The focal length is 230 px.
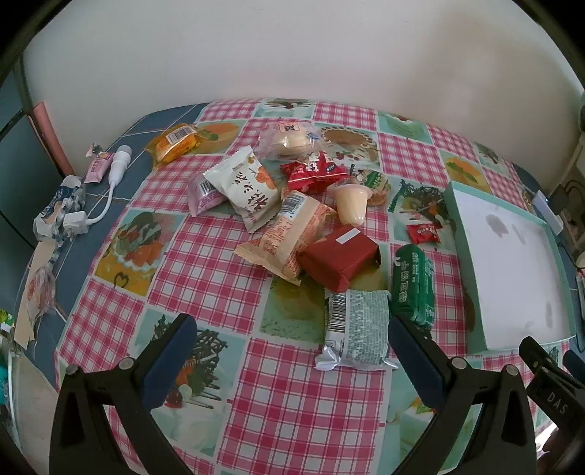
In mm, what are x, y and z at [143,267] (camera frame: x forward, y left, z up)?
(219, 171, -19)

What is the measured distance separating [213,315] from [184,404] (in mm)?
88

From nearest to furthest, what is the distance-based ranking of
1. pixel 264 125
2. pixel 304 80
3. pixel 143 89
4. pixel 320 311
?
pixel 320 311
pixel 264 125
pixel 304 80
pixel 143 89

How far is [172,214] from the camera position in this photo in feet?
0.851

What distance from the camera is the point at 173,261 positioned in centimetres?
22.3

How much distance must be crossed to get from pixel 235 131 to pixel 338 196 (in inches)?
10.16

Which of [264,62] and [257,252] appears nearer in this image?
[257,252]

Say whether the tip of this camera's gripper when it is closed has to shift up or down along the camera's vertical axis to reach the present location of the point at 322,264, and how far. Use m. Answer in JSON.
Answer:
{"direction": "up", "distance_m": 0.024}

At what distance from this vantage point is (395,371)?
158mm

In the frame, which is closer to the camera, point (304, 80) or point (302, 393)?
point (302, 393)

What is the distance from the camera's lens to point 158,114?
48.9 cm

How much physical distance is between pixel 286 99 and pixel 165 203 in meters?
0.337

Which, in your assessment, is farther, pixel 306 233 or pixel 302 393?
pixel 306 233

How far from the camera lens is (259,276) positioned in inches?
8.33

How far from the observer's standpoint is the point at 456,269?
0.681ft

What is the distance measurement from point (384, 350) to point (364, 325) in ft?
0.083

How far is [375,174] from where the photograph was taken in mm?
259

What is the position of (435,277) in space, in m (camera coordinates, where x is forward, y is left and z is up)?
(0.203, -0.154, -0.029)

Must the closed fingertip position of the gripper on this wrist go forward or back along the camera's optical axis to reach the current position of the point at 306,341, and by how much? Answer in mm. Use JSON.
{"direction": "forward", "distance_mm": 48}

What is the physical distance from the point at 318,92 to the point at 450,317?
19.76 inches

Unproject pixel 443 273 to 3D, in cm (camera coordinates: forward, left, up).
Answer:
(20.5, -16.7, -2.5)

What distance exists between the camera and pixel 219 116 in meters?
0.392

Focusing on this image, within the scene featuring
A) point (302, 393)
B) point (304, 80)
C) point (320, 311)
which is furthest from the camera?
point (304, 80)

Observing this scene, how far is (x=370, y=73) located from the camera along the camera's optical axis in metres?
0.350

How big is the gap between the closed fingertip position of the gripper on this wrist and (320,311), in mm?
69

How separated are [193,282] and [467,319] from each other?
0.938 ft

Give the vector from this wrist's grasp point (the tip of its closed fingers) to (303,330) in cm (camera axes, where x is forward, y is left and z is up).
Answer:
(5.3, -1.0, -3.4)
